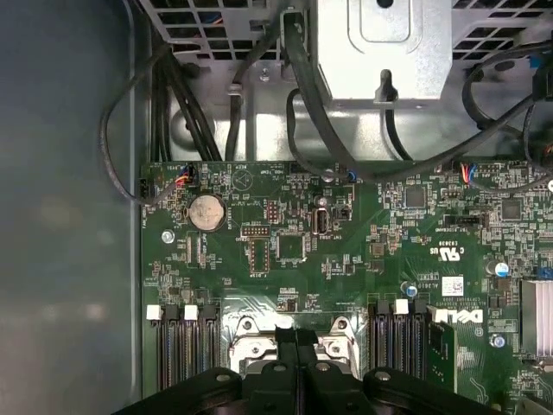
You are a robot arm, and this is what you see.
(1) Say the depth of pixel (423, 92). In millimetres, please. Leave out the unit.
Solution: 121
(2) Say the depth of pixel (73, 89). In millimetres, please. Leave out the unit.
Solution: 139
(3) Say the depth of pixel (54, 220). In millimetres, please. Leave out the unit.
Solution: 127
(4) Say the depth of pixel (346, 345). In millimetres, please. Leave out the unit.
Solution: 199
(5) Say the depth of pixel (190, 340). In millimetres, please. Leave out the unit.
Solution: 200
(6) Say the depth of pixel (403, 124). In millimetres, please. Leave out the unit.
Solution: 217
